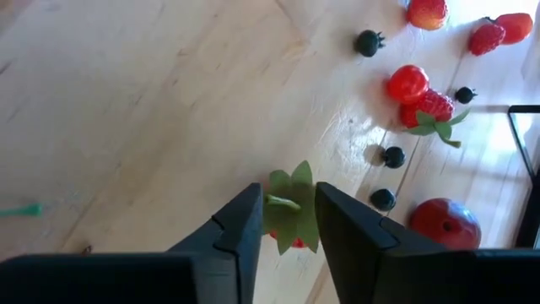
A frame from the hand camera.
If the red berry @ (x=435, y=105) is the target, which direction of camera turn would worsen the aim, left or right?
left

To close the horizontal gap between the red berry and the gripper by moving only the gripper, should it be shifted left or right?
right

